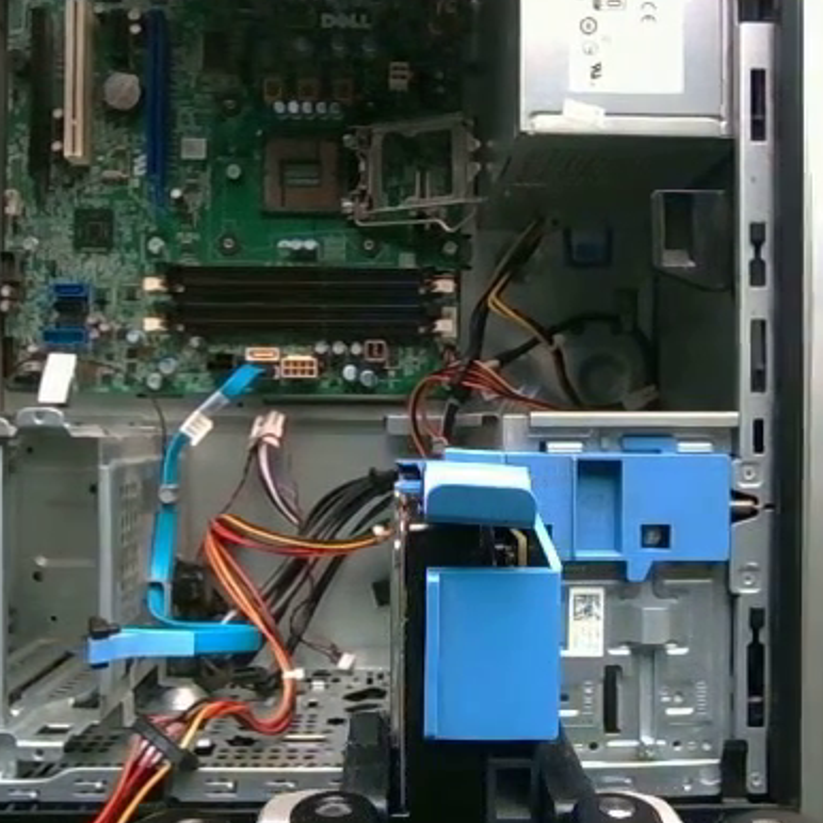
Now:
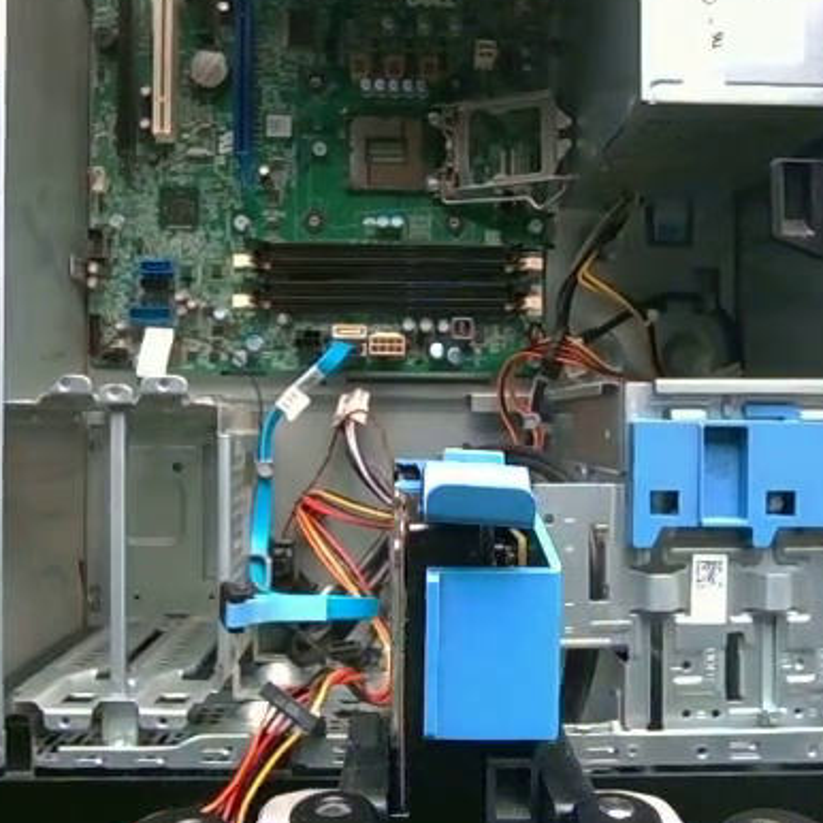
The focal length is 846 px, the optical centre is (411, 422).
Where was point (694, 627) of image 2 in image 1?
[571, 660]
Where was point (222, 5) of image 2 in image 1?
[135, 28]
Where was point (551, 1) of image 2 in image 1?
[466, 22]
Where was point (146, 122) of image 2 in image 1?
[57, 145]
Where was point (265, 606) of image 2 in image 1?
[132, 641]
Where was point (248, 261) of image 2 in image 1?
[159, 284]
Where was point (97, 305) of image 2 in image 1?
[11, 328]
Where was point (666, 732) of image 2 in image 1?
hidden
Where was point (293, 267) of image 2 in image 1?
[207, 290]
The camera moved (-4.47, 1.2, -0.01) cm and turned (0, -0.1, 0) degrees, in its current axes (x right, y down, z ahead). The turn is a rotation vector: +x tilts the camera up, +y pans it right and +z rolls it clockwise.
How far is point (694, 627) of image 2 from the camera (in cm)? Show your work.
Same point in image 1: (571, 660)
Lens distortion: small
Without the rotation = (571, 660) rotated by (0, 0.1, 0) degrees = (573, 660)
Parallax in x = 573 - 694 = -121 px
Pixels from centre = 573 - 411 = 162 px
Depth = (focal length * move right - pixels from centre * move ahead) / parallax = (846 * (-4.47) - 162 * (-0.01)) / (-121) = (-3781.62 - (-1.62)) / (-121) = -3780 / (-121) = 31.2 cm
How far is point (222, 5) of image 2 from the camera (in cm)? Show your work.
Same point in image 1: (135, 28)
Lens distortion: small
Without the rotation = (135, 28) rotated by (0, 0.1, 0) degrees = (137, 28)
Parallax in x = 137 - 222 = -85 px
Pixels from centre = 137 - 411 = -274 px
Depth = (focal length * move right - pixels from centre * move ahead) / parallax = (846 * (-4.47) - (-274) * (-0.01)) / (-85) = (-3781.62 - 2.74) / (-85) = -3784.36 / (-85) = 44.5 cm
